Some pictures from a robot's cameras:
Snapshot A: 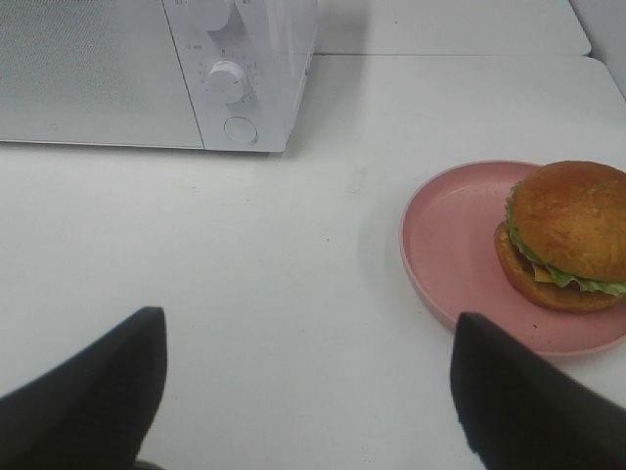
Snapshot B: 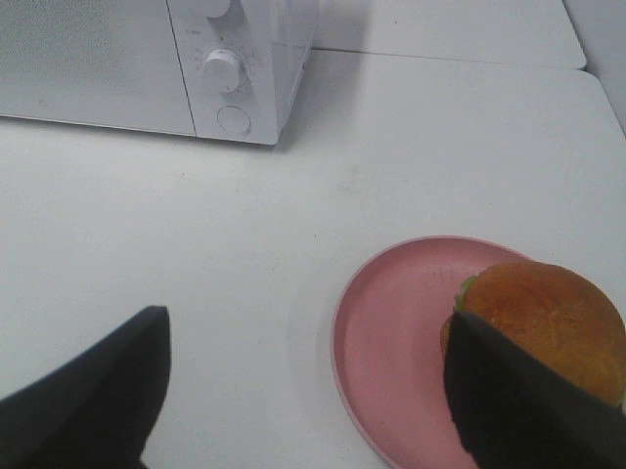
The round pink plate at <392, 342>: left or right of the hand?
right
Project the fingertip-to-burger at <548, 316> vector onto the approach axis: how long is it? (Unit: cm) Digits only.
12.6
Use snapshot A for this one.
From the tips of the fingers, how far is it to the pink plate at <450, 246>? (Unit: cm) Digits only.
34.6
